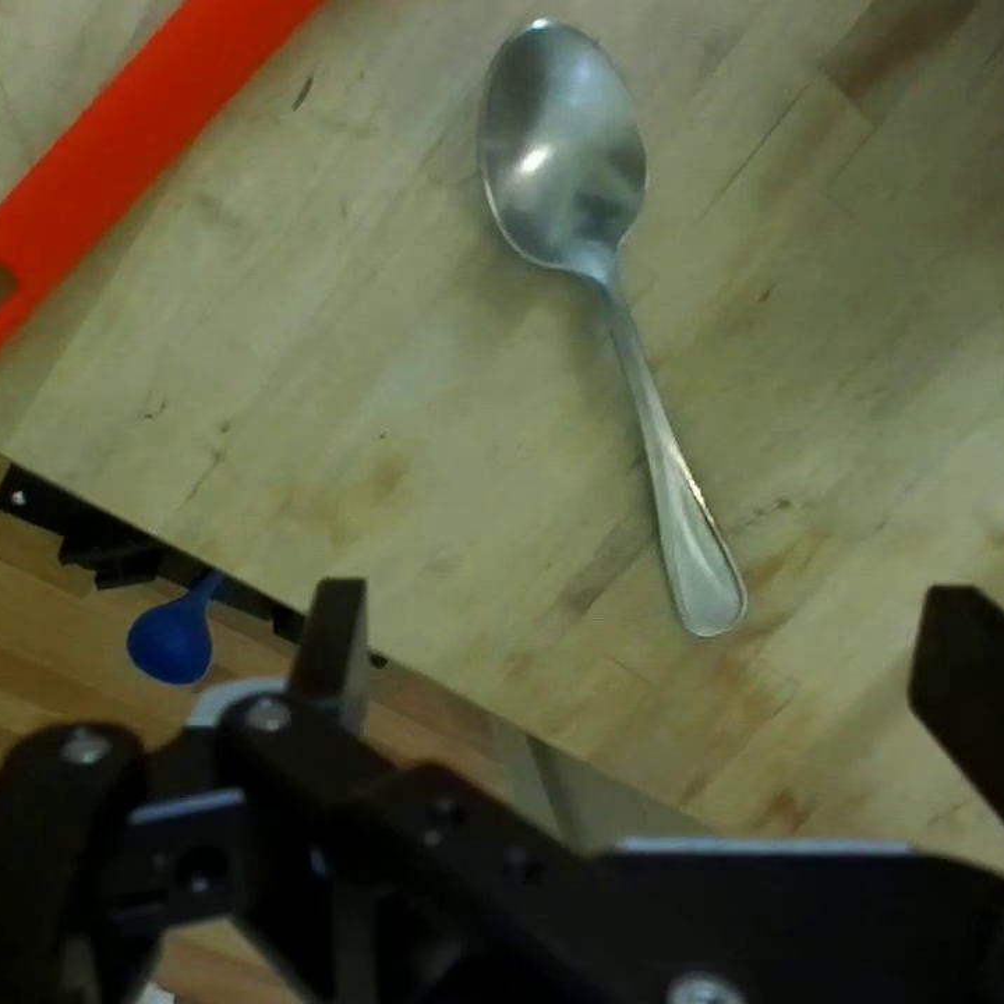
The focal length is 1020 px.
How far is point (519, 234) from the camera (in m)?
0.261
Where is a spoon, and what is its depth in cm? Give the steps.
Pixel: (166, 636)
Endpoints: (137, 619), (208, 630)
Apparent span = √((208 - 137)² + (630 - 619)²) = 72 px
Actual span ≈ 6.8 cm
Distance = focal length × actual span / apparent span = 1020 × 6.8 / 72 = 96.3 cm
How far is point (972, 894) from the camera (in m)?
0.090
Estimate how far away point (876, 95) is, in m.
0.268
